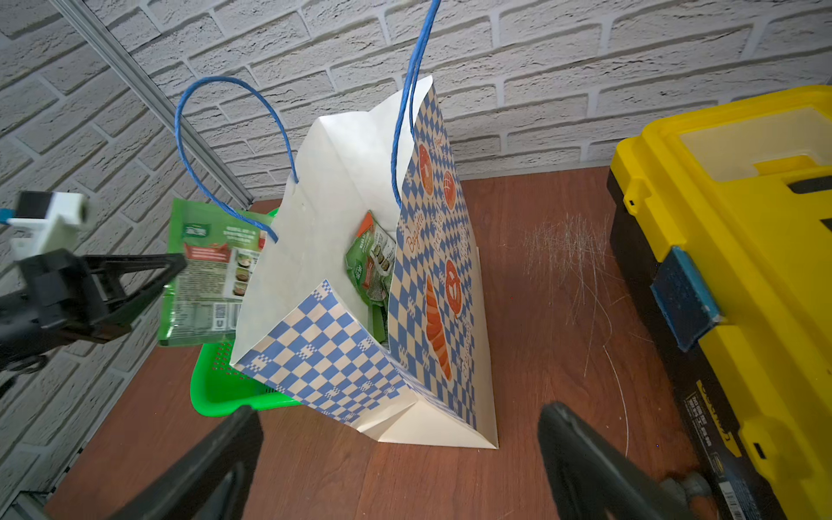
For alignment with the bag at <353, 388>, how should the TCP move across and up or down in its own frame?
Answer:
0.038 m left; 0.088 m down
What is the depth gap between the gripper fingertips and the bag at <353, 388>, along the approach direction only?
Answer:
0.087 m
